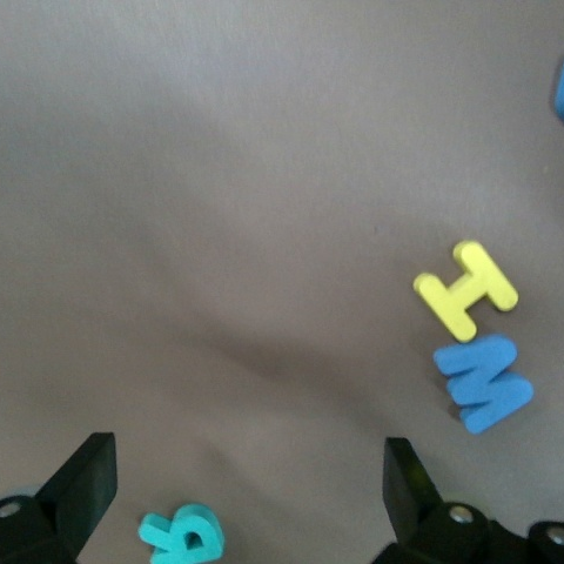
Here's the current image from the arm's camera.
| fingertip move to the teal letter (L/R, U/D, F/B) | 3.4cm to the left, 5.1cm down, 3.5cm forward. |
